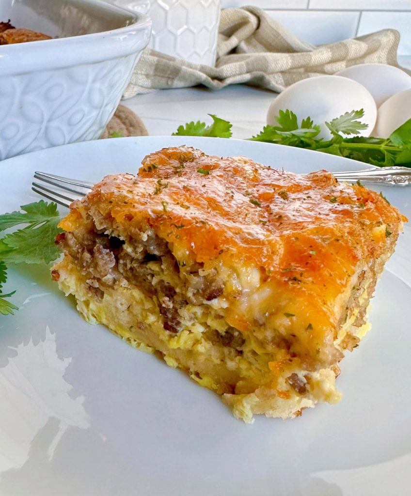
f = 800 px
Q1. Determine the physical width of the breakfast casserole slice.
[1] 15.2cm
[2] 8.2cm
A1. [2] 8.2cm

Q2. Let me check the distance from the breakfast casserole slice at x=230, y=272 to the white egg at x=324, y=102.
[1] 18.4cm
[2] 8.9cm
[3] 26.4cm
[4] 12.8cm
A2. [1] 18.4cm

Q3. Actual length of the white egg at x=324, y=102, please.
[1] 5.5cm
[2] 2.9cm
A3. [1] 5.5cm

